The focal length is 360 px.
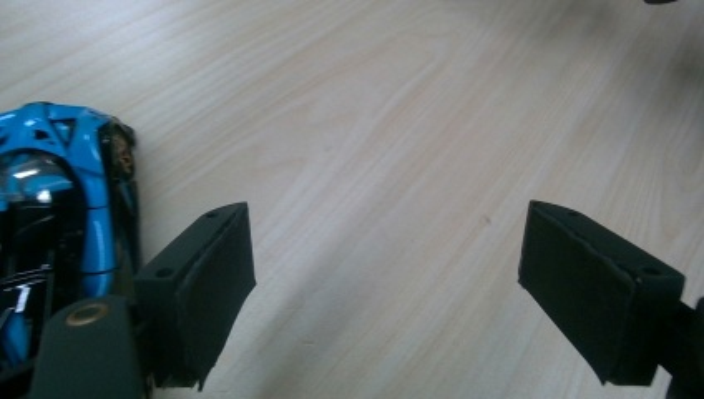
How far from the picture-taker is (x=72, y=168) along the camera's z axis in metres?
0.13

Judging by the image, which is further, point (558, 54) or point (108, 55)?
point (558, 54)

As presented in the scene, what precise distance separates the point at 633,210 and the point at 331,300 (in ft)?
0.57

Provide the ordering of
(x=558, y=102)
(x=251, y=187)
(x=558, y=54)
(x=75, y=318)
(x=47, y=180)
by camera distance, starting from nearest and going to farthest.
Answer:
(x=75, y=318) < (x=47, y=180) < (x=251, y=187) < (x=558, y=102) < (x=558, y=54)

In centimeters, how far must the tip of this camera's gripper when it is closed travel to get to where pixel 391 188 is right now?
6.8

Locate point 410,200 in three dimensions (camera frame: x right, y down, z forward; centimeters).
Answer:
(2.9, 0.0, 17.8)

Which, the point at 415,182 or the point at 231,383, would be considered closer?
the point at 231,383

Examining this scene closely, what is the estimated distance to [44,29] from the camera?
0.19m

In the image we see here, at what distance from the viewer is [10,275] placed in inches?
4.46

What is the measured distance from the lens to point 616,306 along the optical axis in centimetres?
6.2

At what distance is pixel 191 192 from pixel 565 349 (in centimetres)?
18.0

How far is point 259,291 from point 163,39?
157mm

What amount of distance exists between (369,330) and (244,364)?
5.0cm

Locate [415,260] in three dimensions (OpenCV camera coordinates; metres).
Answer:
(0.029, 0.028, 0.165)

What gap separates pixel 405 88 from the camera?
21.2 cm

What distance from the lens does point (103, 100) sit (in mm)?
179

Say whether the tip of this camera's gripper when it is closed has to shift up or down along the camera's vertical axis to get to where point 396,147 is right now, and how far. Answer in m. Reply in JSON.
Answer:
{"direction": "up", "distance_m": 0.035}

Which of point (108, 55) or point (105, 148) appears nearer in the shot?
point (105, 148)

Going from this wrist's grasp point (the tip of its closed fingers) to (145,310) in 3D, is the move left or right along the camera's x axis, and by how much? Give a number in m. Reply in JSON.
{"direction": "left", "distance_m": 0.045}

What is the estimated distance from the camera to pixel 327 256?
15.9cm

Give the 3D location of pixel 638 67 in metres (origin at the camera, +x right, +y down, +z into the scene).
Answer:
(0.203, -0.094, 0.254)

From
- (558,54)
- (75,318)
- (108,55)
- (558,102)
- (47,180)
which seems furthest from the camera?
(558,54)

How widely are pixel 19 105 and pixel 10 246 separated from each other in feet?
0.31

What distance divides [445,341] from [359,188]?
0.258 feet

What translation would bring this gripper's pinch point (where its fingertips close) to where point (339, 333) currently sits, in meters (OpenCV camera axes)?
(-0.015, 0.046, 0.032)

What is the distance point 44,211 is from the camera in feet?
0.41

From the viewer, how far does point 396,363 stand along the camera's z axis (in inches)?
5.67
